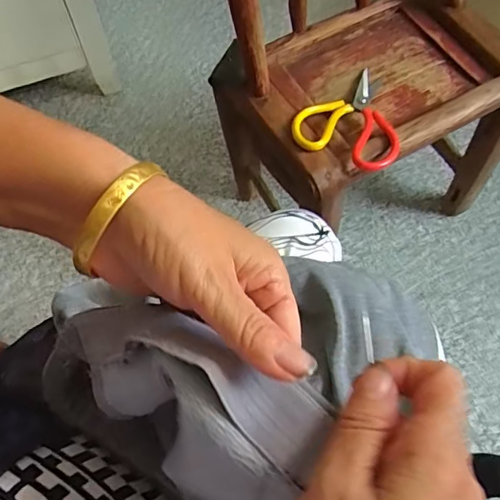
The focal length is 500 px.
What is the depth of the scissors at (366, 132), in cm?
64.6
